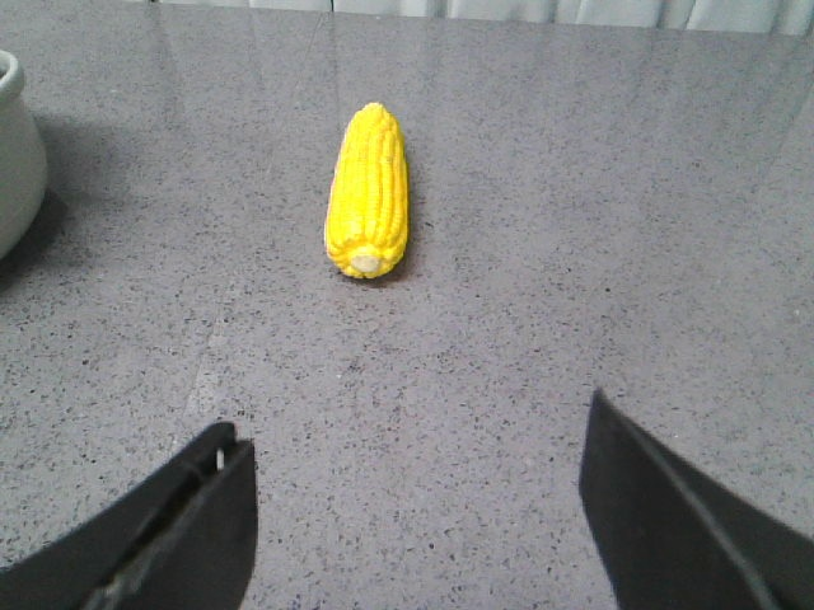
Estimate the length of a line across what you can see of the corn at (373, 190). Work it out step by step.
Physical span ≈ 4.9 cm
Opposite edges: (331, 190), (407, 190)
Span in the image = 407 - 331 = 76 px
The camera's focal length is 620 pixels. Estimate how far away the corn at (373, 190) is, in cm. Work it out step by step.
Distance = focal length · physical span / span in the image = 620 · 4.9 / 76 = 40.0 cm
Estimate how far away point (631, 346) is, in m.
0.36
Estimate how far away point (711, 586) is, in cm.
7.1
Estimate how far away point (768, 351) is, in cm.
36.6
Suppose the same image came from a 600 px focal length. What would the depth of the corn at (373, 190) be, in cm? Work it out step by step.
Distance = focal length · physical span / span in the image = 600 · 4.9 / 76 = 38.7 cm
